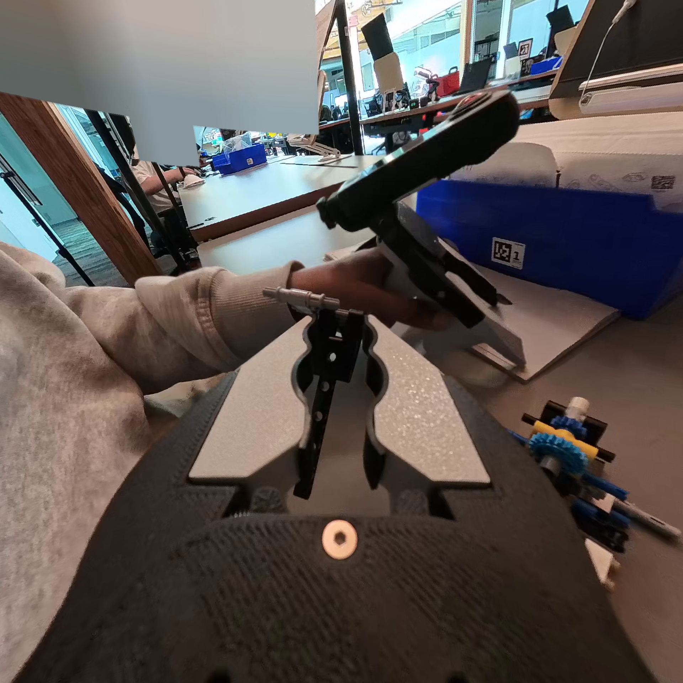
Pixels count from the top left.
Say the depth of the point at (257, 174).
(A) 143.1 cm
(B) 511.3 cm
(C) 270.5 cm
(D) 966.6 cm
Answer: A
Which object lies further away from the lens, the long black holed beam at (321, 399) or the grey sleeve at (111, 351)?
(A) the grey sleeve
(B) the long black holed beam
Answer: A
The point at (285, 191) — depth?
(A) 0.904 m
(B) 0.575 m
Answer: A
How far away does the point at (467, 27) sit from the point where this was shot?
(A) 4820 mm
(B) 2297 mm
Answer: A
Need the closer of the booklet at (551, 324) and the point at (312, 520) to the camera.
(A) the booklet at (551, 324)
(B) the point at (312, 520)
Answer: B
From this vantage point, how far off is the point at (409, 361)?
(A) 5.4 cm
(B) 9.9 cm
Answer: B
